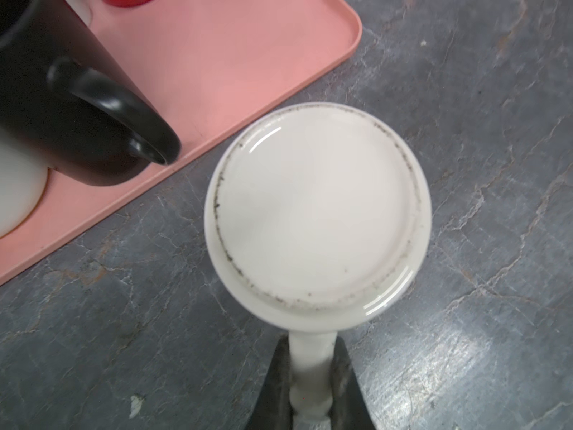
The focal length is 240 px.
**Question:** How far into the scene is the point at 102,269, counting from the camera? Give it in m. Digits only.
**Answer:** 0.187

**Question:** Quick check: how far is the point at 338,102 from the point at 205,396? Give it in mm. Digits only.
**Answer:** 223

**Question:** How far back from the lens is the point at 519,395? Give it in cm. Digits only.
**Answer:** 13.1

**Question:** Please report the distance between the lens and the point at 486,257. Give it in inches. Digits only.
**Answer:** 6.1

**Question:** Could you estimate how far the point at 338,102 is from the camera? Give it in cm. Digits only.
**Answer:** 20.4

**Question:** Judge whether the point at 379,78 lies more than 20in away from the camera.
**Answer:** No

